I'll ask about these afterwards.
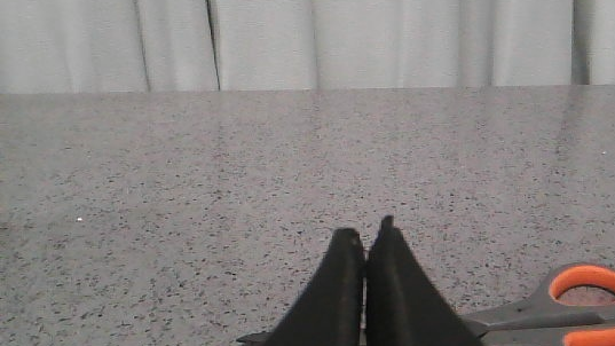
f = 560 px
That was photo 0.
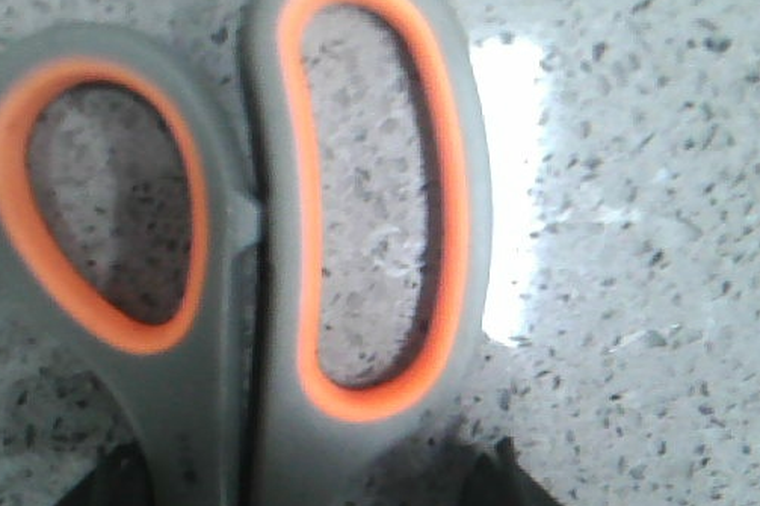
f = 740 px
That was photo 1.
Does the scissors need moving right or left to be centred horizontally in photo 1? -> Right
